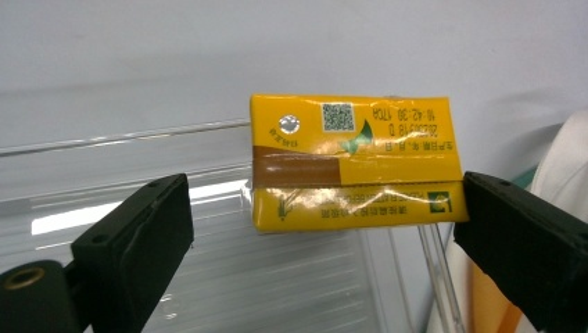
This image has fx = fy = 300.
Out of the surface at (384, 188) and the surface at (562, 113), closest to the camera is the surface at (384, 188).
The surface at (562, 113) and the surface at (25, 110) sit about 40 centimetres from each other.
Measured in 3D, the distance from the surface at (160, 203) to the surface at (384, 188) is 7 centimetres.
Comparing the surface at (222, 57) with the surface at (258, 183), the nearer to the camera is the surface at (258, 183).
